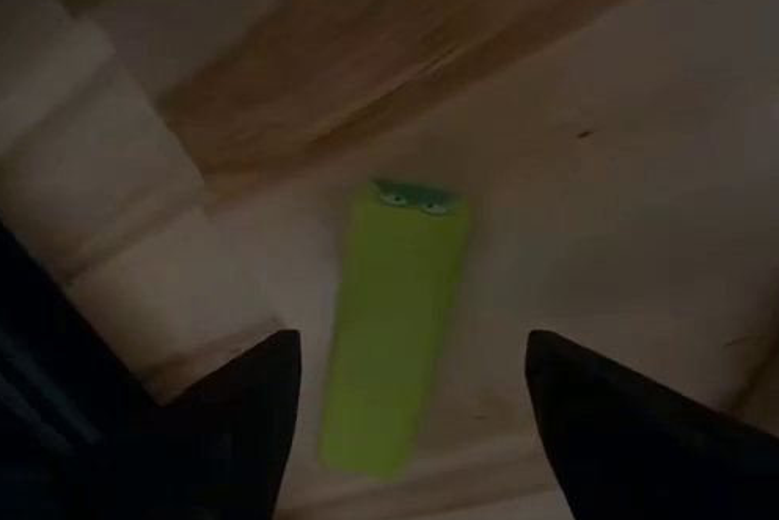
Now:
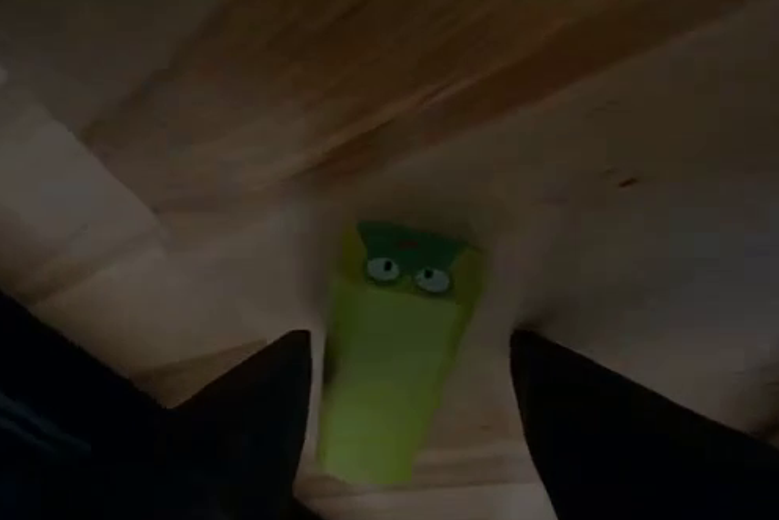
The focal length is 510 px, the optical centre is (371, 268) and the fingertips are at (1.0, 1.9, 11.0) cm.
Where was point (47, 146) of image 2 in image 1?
[127, 115]
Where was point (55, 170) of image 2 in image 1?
[128, 137]
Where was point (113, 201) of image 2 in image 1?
[170, 166]
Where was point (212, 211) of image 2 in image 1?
[252, 172]
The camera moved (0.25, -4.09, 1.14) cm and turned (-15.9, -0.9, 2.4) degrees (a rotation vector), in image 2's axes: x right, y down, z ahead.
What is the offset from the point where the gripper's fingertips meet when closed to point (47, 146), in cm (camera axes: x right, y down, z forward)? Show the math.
Match in image 1: (127, 115)
Lens distortion: small
With the camera's turn undone = (127, 115) rotated by (15.9, 0.9, -2.4) degrees = (95, -44)
Disparity in y = -44 - 146 = -190 px
Pixels from centre = -44 - 268 = -312 px
Depth = (focal length × move down - pixels from centre × move ahead) / disparity = (510 × (-4.09) - (-312) × 1.14) / (-190) = (-2085.9 - (-355.68)) / (-190) = -1730.22 / (-190) = 9.1 cm
Right of the camera = (x - centre x) × depth / focal length = (47 - 371) × 9.1 / 510 = -5.8 cm
Down from the camera = (y - centre y) × depth / focal length = (146 - 268) × 9.1 / 510 = -2.2 cm
Offset = (right, down, depth) - fingertips = (-5.8, -2.2, 9.1) - (1.0, 1.9, 11.0) = (-6.8, -4.1, -1.9) cm
If I closed now, would that point be between the fingertips? no
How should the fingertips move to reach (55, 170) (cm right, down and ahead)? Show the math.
Match in image 1: (128, 137)
Lens distortion: small
With the camera's turn undone = (128, 137) rotated by (15.9, 0.9, -2.4) degrees = (101, -16)
Disparity in y = -16 - 170 = -186 px
Pixels from centre = -16 - 268 = -284 px
Depth = (focal length × move down - pixels from centre × move ahead) / disparity = (510 × (-4.09) - (-284) × 1.14) / (-186) = (-2085.9 - (-323.76)) / (-186) = -1762.14 / (-186) = 9.5 cm
Right of the camera = (x - centre x) × depth / focal length = (55 - 371) × 9.5 / 510 = -5.9 cm
Down from the camera = (y - centre y) × depth / focal length = (170 - 268) × 9.5 / 510 = -1.8 cm
Offset = (right, down, depth) - fingertips = (-5.9, -1.8, 9.5) - (1.0, 1.9, 11.0) = (-6.9, -3.7, -1.5) cm
If I closed now, would that point be between the fingertips? no
